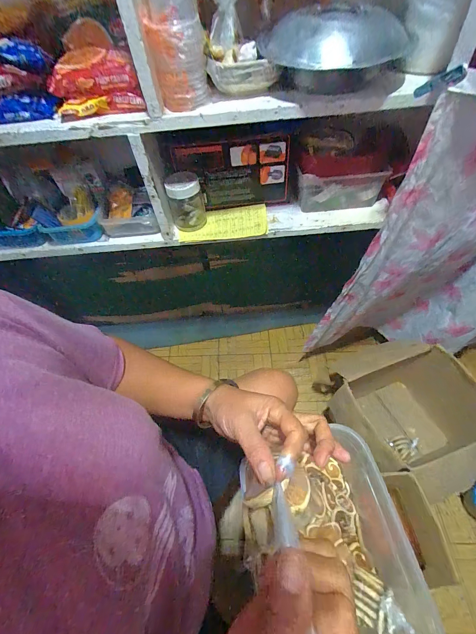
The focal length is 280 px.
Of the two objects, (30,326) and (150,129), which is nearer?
(30,326)

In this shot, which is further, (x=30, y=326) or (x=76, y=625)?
(x=30, y=326)

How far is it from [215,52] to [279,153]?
0.214 m

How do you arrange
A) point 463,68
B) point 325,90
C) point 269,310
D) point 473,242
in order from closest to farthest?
point 463,68
point 325,90
point 473,242
point 269,310

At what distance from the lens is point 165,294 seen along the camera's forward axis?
45.69 inches

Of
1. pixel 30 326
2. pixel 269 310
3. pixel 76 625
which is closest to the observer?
pixel 76 625

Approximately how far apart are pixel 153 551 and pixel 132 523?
0.144ft

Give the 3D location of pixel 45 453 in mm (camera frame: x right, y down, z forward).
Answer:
(-134, 95, 194)

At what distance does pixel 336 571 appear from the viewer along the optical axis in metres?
0.165

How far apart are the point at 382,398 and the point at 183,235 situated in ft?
2.887

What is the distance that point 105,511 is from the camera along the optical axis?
0.709 ft

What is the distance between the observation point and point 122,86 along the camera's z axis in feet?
1.383

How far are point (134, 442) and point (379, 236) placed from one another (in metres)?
0.562

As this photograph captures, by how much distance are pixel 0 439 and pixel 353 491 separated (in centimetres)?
67.6

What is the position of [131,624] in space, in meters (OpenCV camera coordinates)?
(-0.079, 0.227, 0.205)

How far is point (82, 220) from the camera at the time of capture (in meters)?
0.625

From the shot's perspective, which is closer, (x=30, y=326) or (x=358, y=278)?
(x=30, y=326)

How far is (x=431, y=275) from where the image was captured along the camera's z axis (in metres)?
0.674

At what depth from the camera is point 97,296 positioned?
111.6 centimetres

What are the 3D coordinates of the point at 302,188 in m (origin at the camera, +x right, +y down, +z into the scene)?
(0.146, -0.290, 0.630)

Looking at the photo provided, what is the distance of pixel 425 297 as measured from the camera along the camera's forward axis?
0.834 m

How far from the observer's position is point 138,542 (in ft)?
0.774

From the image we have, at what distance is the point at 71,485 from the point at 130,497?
57 millimetres
